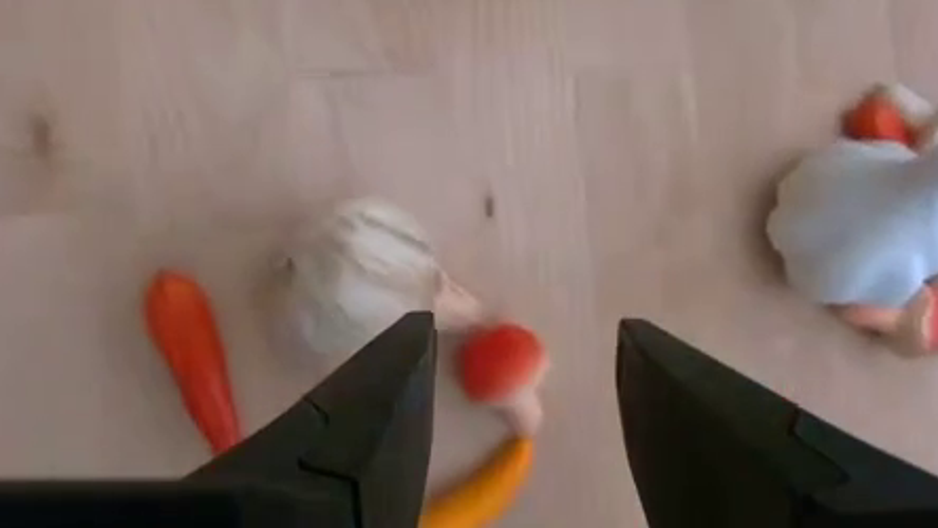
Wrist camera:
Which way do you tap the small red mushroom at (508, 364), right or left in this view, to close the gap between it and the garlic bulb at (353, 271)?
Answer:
Left.
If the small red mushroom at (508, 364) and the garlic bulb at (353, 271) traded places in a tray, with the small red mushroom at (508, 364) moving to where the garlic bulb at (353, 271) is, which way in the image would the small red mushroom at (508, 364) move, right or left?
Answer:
Left.
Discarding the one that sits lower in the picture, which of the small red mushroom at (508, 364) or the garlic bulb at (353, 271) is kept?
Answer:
The garlic bulb.
